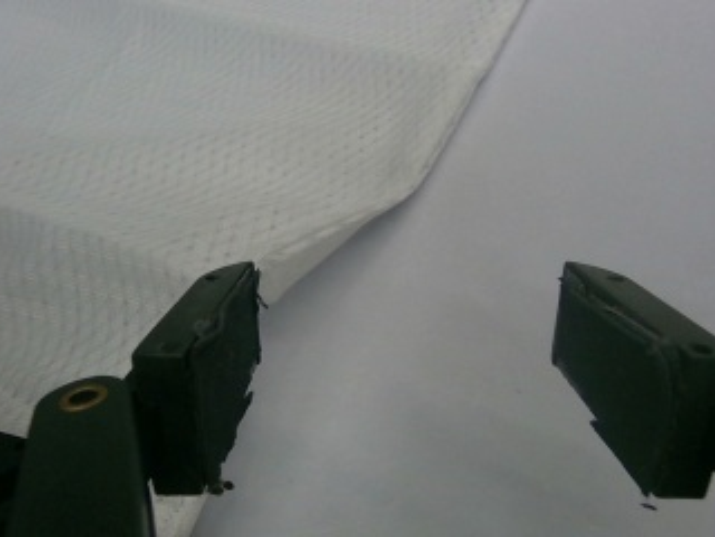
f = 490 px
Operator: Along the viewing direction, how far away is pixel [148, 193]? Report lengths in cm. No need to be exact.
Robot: ~21 centimetres
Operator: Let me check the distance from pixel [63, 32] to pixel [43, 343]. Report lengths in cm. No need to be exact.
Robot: ~20 centimetres
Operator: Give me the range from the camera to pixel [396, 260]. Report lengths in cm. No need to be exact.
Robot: ~18 centimetres
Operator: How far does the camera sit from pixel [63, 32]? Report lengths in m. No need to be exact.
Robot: ~0.28 metres
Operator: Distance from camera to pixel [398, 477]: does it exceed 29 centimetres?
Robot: nope
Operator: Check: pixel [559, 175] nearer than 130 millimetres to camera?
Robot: nope
